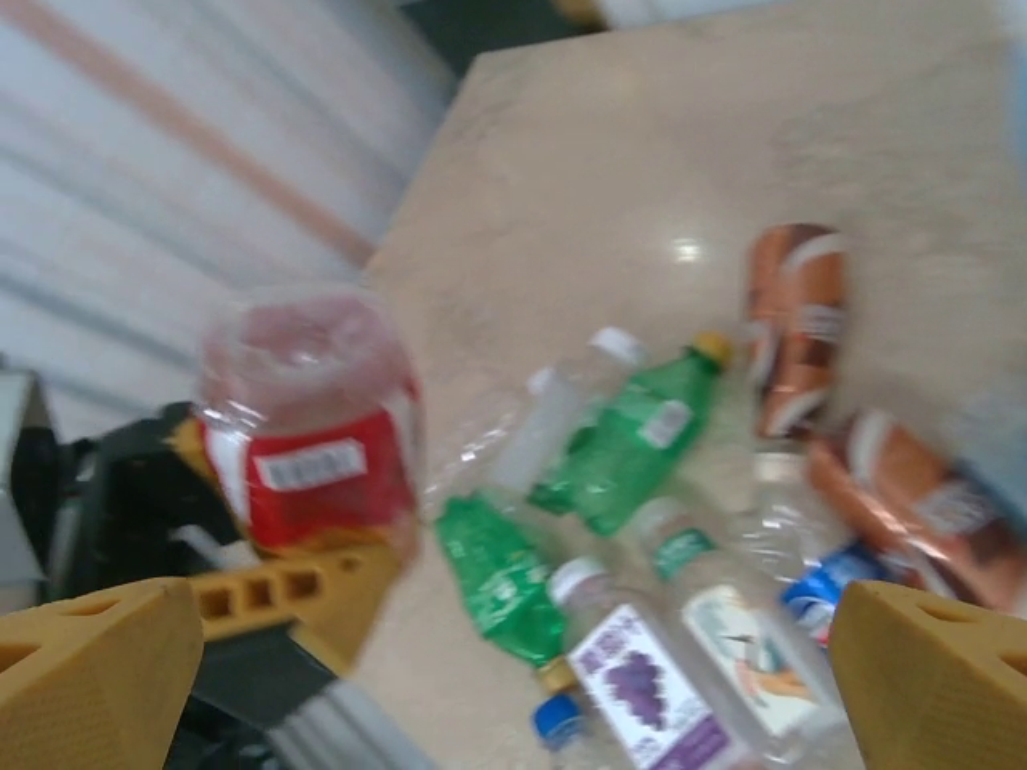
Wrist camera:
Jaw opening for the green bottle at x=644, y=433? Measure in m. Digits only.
0.058
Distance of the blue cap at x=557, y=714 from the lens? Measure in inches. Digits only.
15.4
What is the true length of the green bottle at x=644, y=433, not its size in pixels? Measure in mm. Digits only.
157
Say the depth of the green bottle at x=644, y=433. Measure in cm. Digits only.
41.0
